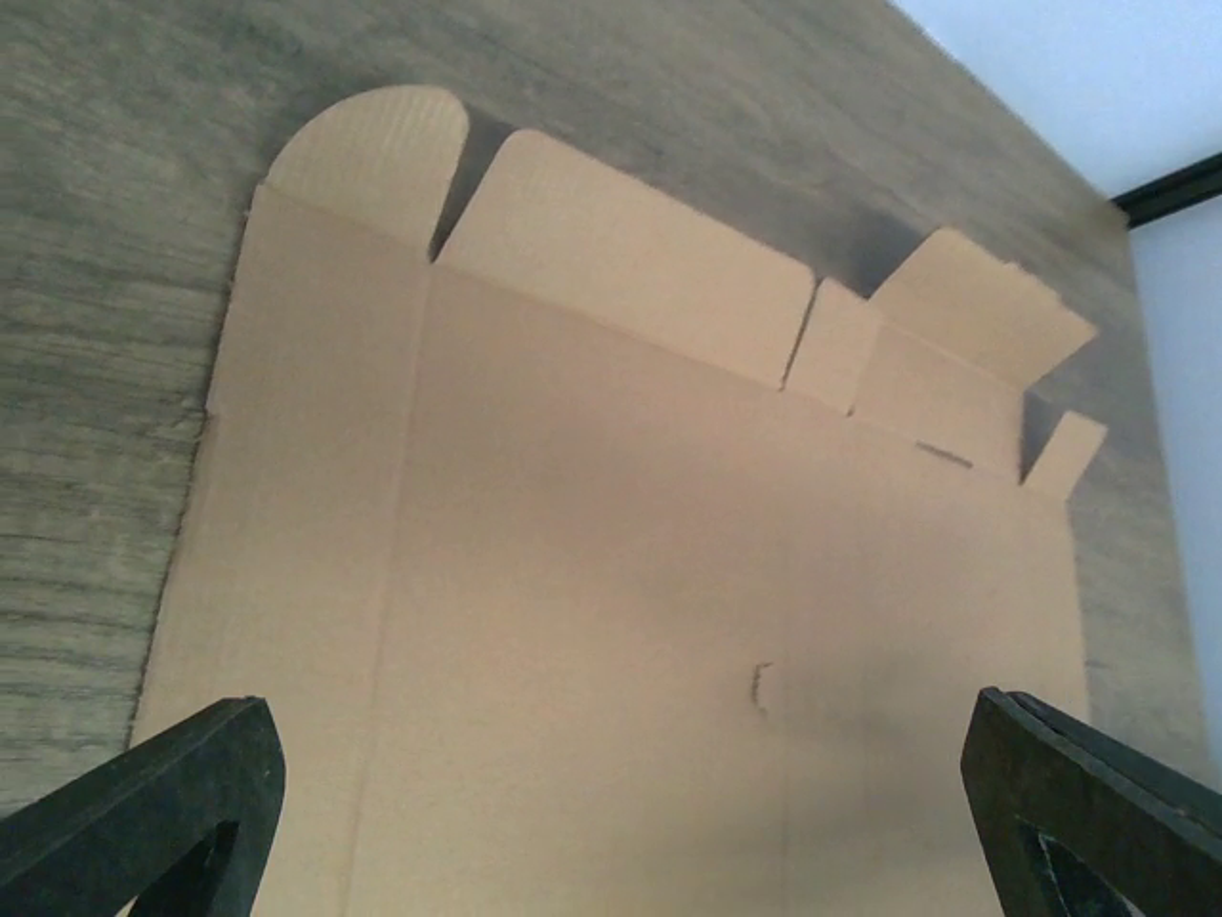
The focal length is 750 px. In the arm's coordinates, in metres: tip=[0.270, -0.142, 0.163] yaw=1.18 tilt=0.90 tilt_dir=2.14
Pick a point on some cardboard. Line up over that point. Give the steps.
Cardboard: at (613, 625)
Spot straight below the gripper: (307, 699)
Error right in the image ≈ 0.110 m
Error up in the image ≈ 0.024 m
Image right, in the arm's axes = (cos(yaw), sin(yaw)) = (cos(1.18), sin(1.18)) = (0.381, 0.925)
Image up, in the arm's axes = (-sin(yaw), cos(yaw)) = (-0.925, 0.381)
Move = error right × image right + error up × image up = 0.110 × (0.381, 0.925) + 0.024 × (-0.925, 0.381) = (0.020, 0.111) m
New position = tip + move = (0.270, -0.142) + (0.020, 0.111) = (0.290, -0.031) m
Distance to move = √(0.020² + 0.111²) = 0.113 m
Lined up before moving (within 0.02 m)? 0.113 ≥ 0.02, so no
